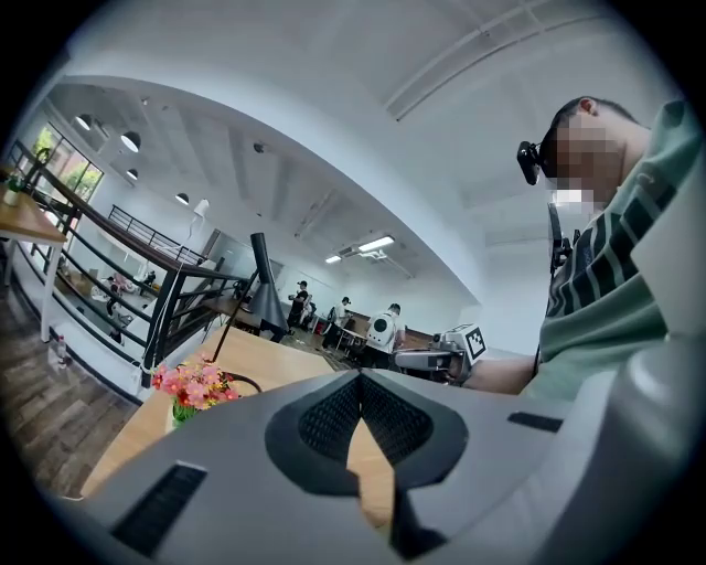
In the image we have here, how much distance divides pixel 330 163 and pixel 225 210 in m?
5.892

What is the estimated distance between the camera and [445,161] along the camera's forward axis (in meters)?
1.834

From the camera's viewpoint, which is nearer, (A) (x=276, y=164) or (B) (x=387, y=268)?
(A) (x=276, y=164)

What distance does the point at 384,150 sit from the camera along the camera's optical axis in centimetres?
145.6

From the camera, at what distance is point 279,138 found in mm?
970

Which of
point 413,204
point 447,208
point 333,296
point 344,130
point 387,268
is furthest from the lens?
point 333,296

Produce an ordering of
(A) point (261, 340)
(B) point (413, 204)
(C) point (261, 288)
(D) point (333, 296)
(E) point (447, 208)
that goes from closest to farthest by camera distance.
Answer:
1. (C) point (261, 288)
2. (A) point (261, 340)
3. (B) point (413, 204)
4. (E) point (447, 208)
5. (D) point (333, 296)

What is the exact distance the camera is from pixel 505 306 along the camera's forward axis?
222.8 cm

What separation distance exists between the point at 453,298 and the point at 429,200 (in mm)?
2018

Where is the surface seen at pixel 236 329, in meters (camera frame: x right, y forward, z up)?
(-0.837, 1.001, -0.305)

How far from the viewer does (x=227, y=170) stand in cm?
349.9

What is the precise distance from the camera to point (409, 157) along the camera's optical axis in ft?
5.415

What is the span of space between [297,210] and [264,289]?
479.5 cm

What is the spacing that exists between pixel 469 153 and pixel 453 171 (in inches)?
21.55

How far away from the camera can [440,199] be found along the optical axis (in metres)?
1.930

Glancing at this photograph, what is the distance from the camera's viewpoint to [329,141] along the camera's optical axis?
1.127 metres

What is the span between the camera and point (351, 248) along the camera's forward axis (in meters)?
4.169

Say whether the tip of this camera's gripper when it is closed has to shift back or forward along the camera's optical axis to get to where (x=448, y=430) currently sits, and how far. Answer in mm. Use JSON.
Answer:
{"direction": "back", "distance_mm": 59}

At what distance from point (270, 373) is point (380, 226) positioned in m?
3.651

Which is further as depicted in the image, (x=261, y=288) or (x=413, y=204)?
(x=413, y=204)

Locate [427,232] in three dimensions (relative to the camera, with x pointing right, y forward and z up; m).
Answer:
(0.776, 1.690, 0.587)

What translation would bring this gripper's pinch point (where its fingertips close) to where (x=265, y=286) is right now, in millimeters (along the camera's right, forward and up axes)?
(-295, 377, 52)

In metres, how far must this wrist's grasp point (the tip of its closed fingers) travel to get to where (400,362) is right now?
0.185

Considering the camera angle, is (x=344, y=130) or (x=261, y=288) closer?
(x=261, y=288)

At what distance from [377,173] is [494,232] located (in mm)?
2391

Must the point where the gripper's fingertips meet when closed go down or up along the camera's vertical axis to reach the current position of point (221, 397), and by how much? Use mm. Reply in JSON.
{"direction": "down", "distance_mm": 152}

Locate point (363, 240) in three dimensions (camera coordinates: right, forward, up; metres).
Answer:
(0.194, 4.374, 1.236)
